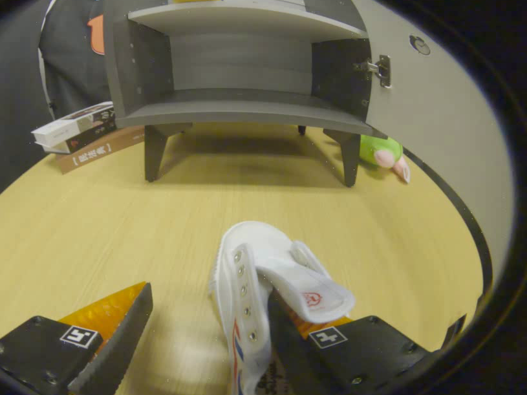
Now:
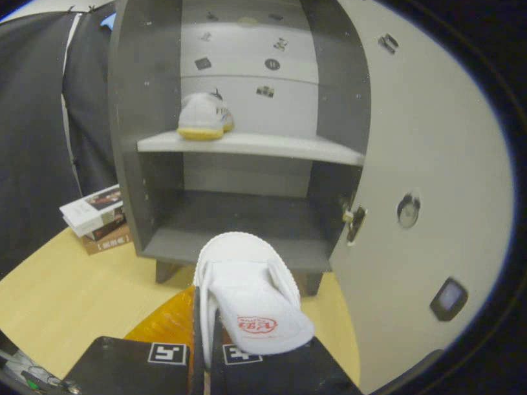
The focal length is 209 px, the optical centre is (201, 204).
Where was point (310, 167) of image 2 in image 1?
[304, 65]
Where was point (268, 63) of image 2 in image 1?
out of view
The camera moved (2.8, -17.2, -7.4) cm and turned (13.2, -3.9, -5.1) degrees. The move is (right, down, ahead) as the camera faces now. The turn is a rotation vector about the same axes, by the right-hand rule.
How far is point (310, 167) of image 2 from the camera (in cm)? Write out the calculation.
Same point in image 1: (304, 65)
Lens distortion: too large to triangulate
Estimated depth ≈ 48.0 cm
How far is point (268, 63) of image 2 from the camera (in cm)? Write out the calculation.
Same point in image 1: out of view, so can't triangulate
Estimated depth ≈ 37.3 cm
